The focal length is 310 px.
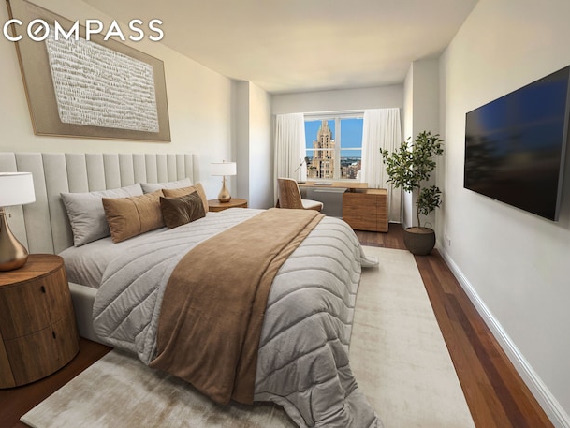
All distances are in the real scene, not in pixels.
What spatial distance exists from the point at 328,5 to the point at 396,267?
2.64 m

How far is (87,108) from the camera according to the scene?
2554 millimetres

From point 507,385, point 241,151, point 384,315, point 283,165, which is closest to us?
point 507,385

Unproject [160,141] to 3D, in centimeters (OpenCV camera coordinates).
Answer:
(-139, -80, 341)

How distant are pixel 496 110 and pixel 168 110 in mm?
3178

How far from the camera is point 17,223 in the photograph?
206 centimetres

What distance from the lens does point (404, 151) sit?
4008 mm

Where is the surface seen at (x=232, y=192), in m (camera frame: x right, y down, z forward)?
(-0.88, -0.36, 5.15)

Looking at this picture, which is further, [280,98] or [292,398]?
[280,98]

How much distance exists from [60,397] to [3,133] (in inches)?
66.8

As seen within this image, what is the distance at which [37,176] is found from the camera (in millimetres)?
2151

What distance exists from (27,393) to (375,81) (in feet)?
18.1

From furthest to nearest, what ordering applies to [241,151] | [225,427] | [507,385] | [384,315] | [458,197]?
[241,151], [458,197], [384,315], [507,385], [225,427]

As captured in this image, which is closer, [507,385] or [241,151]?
[507,385]

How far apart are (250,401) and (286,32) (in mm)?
3177

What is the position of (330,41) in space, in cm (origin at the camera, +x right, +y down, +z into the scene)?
(50, -187, 334)

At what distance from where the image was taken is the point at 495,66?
2.20m

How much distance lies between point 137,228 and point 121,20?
1964 mm

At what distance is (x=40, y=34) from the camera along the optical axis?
2192 mm

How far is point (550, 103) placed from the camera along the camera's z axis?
56.7 inches

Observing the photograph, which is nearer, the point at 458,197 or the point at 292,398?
the point at 292,398

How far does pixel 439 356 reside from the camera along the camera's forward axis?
1938mm

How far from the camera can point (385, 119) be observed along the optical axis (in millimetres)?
5521
